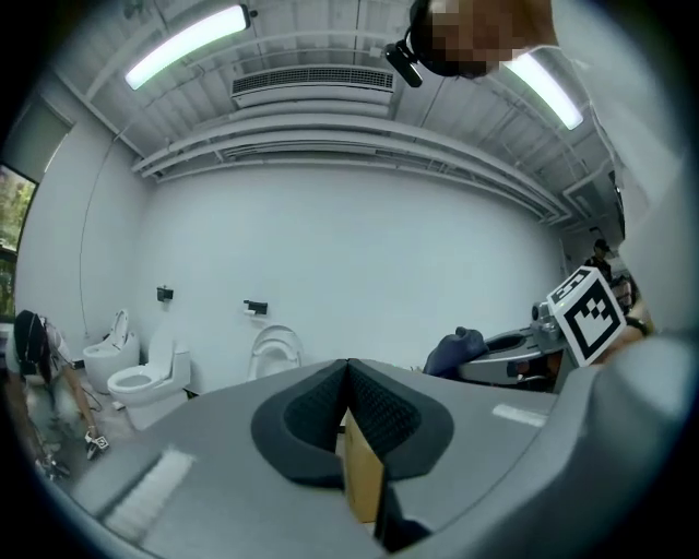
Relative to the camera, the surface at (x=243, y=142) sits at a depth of 3.7 feet.
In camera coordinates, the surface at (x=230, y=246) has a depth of 4.2 feet.
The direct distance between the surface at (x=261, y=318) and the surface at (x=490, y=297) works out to 7.1 feet.
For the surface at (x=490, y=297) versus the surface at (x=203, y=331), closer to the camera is the surface at (x=203, y=331).
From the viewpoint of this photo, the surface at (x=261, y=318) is 4.0 feet away.
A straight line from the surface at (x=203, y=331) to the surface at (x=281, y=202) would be 4.5 feet long.
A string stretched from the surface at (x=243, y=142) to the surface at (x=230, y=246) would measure 3.3 feet.
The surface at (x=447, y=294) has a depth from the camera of 4.4 feet.
